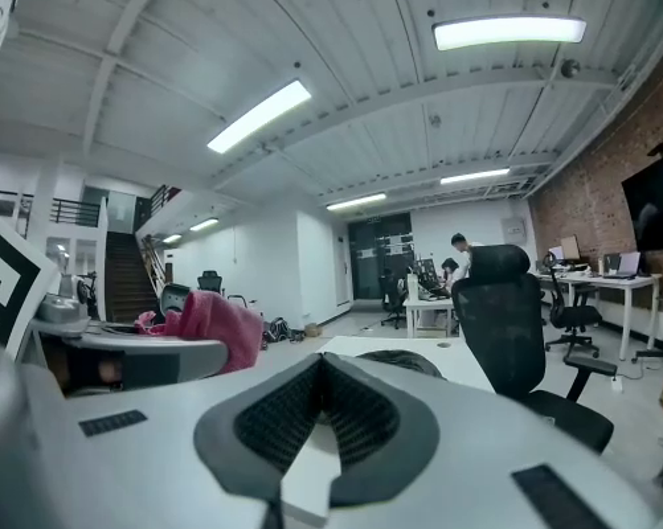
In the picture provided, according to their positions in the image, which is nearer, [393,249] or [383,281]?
[383,281]

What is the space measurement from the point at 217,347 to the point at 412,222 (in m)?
5.219

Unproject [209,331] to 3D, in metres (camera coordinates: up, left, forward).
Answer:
(-0.054, 0.096, 0.140)

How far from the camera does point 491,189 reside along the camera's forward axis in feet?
12.364

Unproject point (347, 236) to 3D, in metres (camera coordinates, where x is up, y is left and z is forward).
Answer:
(0.796, -0.448, 5.566)

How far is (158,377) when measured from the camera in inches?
3.52

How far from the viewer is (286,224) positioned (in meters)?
3.727

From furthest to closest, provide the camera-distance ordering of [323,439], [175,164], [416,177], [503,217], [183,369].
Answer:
[503,217], [416,177], [175,164], [323,439], [183,369]

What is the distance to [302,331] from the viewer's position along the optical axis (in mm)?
3520

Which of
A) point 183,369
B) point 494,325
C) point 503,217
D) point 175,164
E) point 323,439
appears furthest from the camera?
point 503,217

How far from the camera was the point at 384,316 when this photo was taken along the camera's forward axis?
4469 millimetres

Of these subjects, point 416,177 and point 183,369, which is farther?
point 416,177

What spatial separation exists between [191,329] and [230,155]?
10.336ft

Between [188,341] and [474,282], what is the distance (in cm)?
95.3

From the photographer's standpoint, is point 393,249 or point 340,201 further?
point 393,249

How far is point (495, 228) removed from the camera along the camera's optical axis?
12.938 feet

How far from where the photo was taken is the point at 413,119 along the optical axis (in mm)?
2068

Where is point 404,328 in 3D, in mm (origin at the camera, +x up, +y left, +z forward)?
(-1171, -1324, 3468)

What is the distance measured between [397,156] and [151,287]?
20.393ft

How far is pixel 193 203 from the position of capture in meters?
3.765

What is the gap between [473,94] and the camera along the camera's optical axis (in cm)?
153.9

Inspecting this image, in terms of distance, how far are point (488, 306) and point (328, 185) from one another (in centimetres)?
365.1

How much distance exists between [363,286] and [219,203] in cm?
409.1
